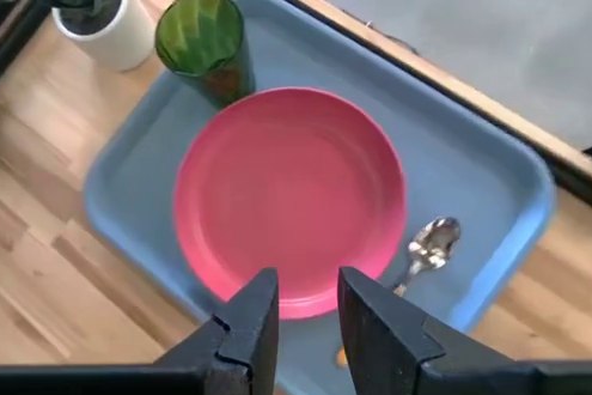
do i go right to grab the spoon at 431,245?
yes
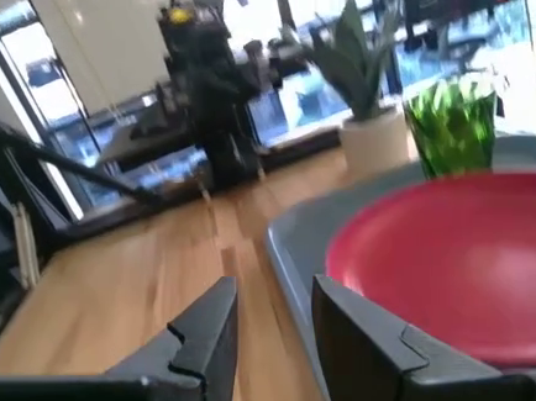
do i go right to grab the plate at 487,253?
yes
